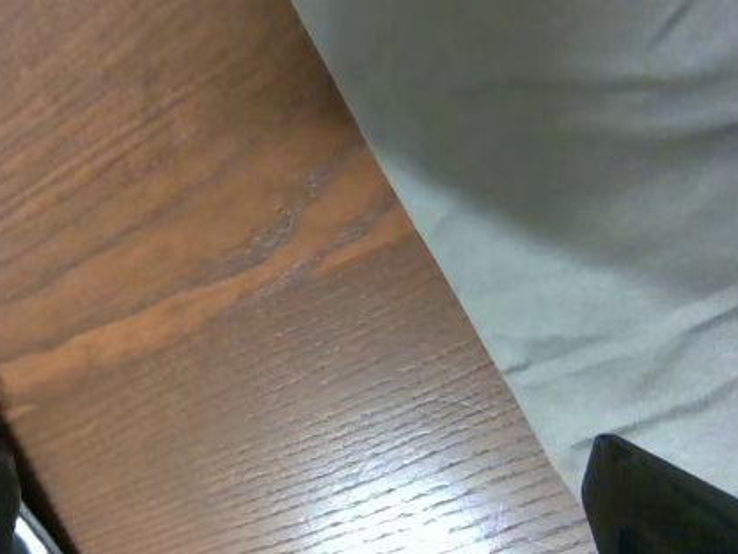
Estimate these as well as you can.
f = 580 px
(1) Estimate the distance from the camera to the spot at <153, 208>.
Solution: Around 21.8 cm
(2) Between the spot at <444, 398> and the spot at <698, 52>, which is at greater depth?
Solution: The spot at <444, 398>
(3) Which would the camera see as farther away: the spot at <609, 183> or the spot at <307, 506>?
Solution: The spot at <307, 506>
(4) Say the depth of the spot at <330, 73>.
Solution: Around 20.2 cm
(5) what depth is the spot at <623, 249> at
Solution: Around 17.5 cm
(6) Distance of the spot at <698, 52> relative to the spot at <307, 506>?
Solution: Around 19.0 cm
